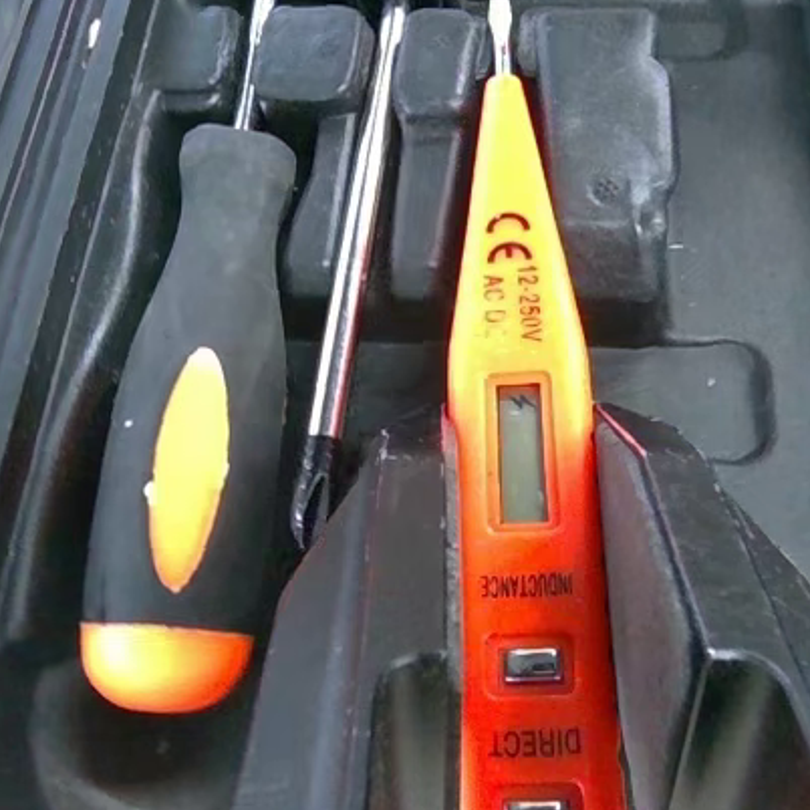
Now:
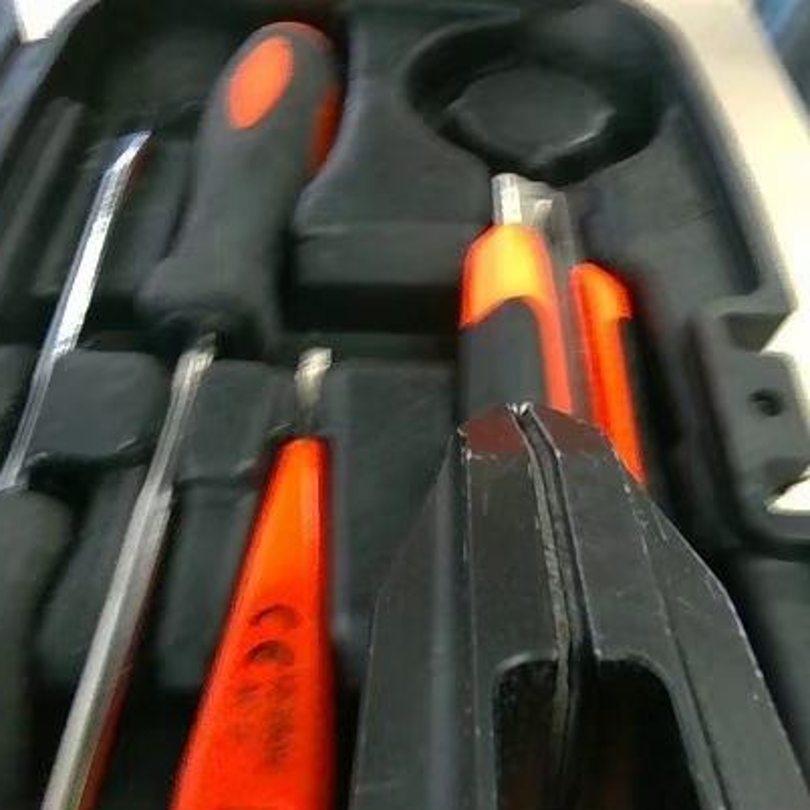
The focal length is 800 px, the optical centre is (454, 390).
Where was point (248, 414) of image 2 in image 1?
[453, 56]
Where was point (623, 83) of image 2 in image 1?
out of view
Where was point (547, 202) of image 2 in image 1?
out of view
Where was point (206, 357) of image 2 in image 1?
[403, 9]
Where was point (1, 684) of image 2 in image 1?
[263, 286]
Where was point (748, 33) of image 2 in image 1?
out of view
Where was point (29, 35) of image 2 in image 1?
out of view
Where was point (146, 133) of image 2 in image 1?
out of view
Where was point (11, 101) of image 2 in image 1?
out of view
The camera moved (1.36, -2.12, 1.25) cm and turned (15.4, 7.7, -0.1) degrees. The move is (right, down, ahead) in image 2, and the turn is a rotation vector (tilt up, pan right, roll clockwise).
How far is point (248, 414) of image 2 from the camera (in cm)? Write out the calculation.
Same point in image 1: (453, 56)
Lens distortion: small
With the camera's turn undone = (453, 56) rotated by (-15.4, -7.7, 0.1) degrees = (348, 286)
Parallax in y = 286 - 414 = -128 px
Pixels from centre = 286 - 390 = -104 px
Depth = (focal length * move down - pixels from centre * move ahead) / parallax = (800 * (-2.12) - (-104) * 1.25) / (-128) = (-1696 - (-130)) / (-128) = -1566 / (-128) = 12.2 cm
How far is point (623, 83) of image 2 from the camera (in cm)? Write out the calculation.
Same point in image 1: out of view, so can't triangulate
Estimated depth ~ 17.9 cm
